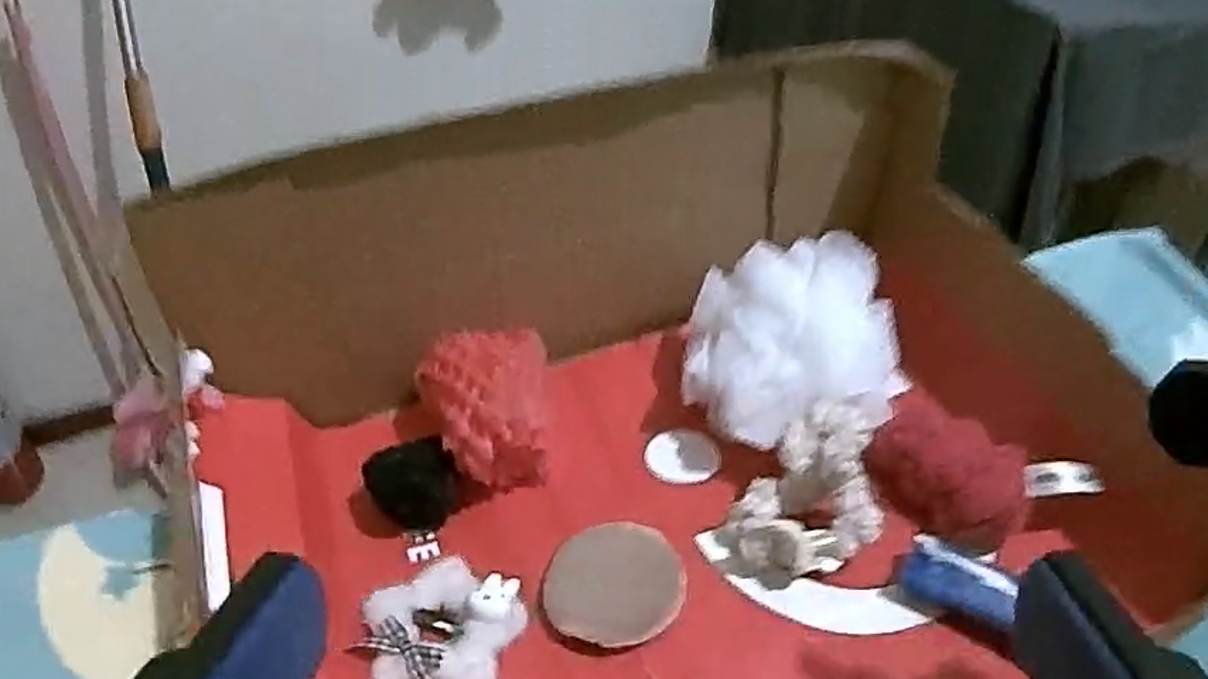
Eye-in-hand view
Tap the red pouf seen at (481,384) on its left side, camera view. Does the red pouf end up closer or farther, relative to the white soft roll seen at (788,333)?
closer
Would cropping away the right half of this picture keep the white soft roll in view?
no
